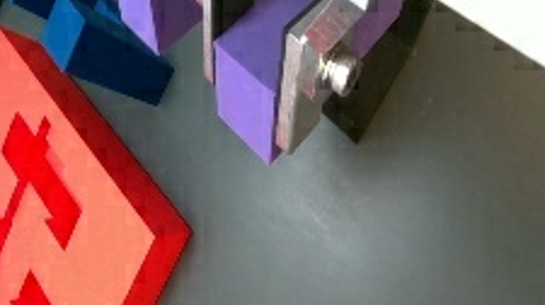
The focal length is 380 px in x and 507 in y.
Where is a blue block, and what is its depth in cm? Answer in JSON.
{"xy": [83, 42], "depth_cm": 24.5}
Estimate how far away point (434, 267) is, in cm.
24.0
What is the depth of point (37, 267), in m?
0.314
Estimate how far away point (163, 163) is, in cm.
33.0
